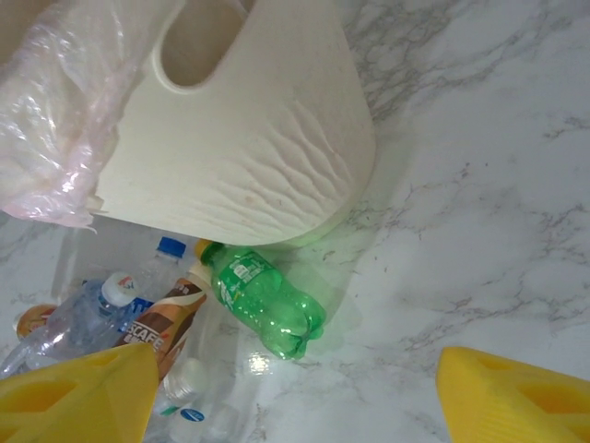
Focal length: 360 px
<question>If the brown-labelled bottle at (166, 318) were nudged toward the picture's centre line, which way would it travel, left or right?
[1] left
[2] right</question>
<answer>[2] right</answer>
<question>Cutting the print down the middle and keeping only the left piece, would you still have most of the brown-labelled bottle at (166, 318)?
[1] no
[2] yes</question>
<answer>[2] yes</answer>
